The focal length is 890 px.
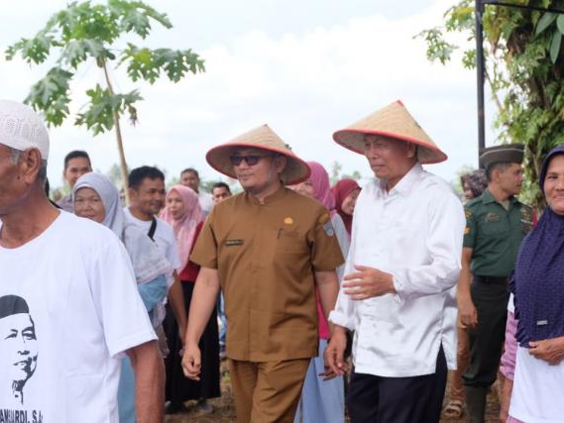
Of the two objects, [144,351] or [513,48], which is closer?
[144,351]

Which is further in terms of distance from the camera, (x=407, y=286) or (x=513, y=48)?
(x=513, y=48)

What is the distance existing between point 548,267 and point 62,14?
794cm

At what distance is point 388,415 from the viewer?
13.3 feet

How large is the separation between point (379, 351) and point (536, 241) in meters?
0.86

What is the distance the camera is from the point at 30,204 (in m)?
2.56

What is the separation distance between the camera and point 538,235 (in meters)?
3.86

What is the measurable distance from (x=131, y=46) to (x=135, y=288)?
8323 millimetres

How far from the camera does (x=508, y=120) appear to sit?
9.82 meters

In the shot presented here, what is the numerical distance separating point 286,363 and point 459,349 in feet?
8.14

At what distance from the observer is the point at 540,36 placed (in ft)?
30.1

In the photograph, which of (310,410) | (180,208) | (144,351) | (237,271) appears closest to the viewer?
(144,351)

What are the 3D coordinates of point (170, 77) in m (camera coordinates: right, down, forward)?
(-1.32, -1.58, 10.53)

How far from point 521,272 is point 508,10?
6.25 metres

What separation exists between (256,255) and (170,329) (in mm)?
3326

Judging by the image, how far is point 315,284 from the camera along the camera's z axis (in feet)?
15.8

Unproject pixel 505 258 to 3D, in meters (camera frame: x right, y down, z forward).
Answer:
(1.56, 0.33, 6.25)

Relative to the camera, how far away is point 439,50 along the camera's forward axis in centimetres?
1387

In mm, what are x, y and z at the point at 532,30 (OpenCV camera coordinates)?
(2629, -1902, 9364)

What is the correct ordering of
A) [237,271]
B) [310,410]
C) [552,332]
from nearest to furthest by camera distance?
[552,332] → [237,271] → [310,410]

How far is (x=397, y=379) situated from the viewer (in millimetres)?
4037

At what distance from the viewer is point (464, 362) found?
22.1 ft
